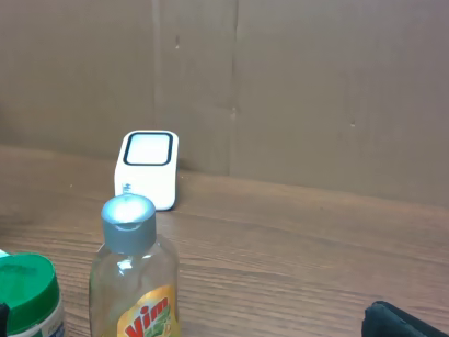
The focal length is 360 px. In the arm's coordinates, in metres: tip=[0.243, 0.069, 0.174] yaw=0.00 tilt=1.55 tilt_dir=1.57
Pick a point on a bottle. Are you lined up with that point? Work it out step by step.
Bottle: at (135, 315)
Going straight down, the gripper lands: below the image
Error right in the image ≈ -0.035 m
Error up in the image ≈ 0.086 m
Image right, in the arm's axes = (cos(yaw), sin(yaw)) = (cos(0.00), sin(0.00)) = (1.000, 0.000)
Image up, in the arm's axes = (-sin(yaw), cos(yaw)) = (0.000, 1.000)
Move = error right × image right + error up × image up = -0.035 × (1.000, 0.000) + 0.086 × (0.000, 1.000) = (-0.035, 0.086) m
Target = tip + move = (0.243, 0.069) + (-0.035, 0.086) = (0.208, 0.155) m
Distance to move = √((-0.035)² + 0.086²) = 0.093 m
Lined up (within 0.02 m)? 0.093 ≥ 0.02, so no
